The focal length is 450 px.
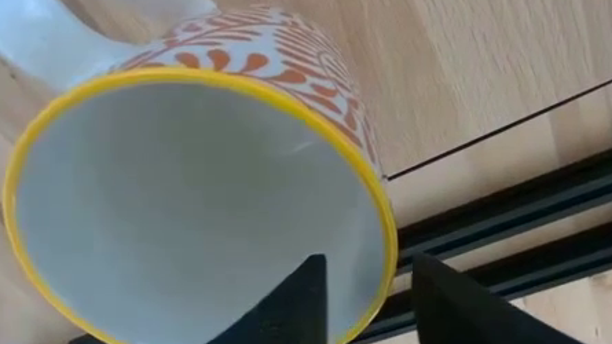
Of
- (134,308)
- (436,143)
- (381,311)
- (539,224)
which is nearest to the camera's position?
(134,308)

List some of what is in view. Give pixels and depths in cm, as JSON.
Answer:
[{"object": "black frame rail", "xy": [542, 219], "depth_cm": 24.7}]

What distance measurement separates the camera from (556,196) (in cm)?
23.8

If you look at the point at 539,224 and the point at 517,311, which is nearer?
the point at 517,311

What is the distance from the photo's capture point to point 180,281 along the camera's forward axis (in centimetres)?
12.0

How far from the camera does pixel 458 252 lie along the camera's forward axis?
0.265 metres

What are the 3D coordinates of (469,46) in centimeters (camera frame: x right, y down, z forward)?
(6.9, -5.3, 18.4)

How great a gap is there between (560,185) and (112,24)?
253mm

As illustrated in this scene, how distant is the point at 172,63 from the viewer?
0.083m

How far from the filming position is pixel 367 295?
10.2cm

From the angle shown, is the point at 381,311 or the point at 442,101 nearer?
the point at 442,101

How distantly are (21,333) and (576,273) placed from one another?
42.6cm

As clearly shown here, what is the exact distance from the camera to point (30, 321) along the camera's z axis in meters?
0.359

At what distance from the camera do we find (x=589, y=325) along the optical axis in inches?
12.79

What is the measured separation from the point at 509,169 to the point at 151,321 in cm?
20.4

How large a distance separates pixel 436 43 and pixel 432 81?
0.055 ft

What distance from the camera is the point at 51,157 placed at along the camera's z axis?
0.094m

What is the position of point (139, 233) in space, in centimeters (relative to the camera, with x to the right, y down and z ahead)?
(-4.3, 1.6, 11.6)
